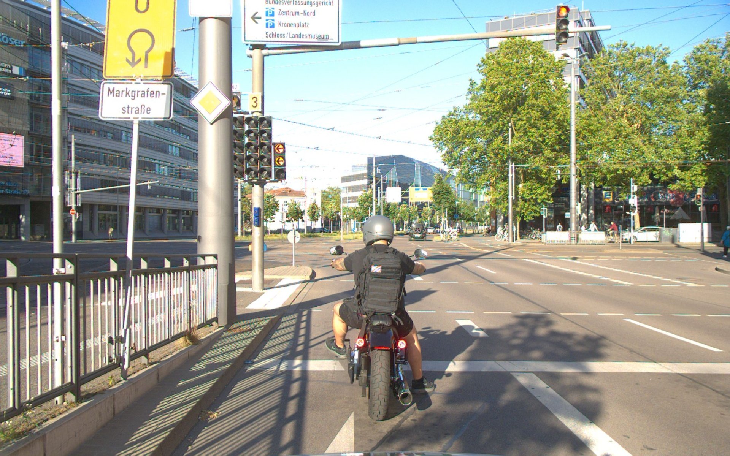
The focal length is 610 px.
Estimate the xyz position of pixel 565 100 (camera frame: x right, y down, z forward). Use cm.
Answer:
(1910, -1165, 6042)

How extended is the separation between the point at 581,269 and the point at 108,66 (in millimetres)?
19965

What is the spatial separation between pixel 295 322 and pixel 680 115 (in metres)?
63.3

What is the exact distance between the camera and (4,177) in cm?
6571

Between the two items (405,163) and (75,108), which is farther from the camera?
(75,108)

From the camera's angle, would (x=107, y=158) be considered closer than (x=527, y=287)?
No

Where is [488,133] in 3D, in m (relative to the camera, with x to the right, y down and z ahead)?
(11.73, -8.57, 61.17)

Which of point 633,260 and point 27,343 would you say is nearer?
point 27,343

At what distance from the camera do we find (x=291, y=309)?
11.1 meters

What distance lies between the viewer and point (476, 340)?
8376 mm

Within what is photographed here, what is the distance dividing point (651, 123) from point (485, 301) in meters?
58.0

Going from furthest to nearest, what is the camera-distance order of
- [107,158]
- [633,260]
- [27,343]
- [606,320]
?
[107,158]
[633,260]
[606,320]
[27,343]

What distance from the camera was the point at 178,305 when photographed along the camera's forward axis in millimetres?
6407

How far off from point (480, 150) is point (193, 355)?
57.2 m

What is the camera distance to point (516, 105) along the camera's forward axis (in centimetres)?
6156

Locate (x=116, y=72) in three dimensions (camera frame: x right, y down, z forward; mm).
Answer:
(-2152, -1224, 5184)

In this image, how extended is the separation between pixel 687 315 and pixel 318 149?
2399 centimetres

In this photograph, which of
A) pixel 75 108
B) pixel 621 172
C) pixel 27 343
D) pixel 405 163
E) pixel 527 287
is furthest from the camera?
pixel 75 108

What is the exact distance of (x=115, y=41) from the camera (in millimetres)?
5234

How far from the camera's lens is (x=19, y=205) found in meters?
66.9

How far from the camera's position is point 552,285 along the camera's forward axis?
1636 centimetres

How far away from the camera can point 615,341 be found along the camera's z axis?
8366 millimetres

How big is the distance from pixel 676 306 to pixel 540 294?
3016 mm
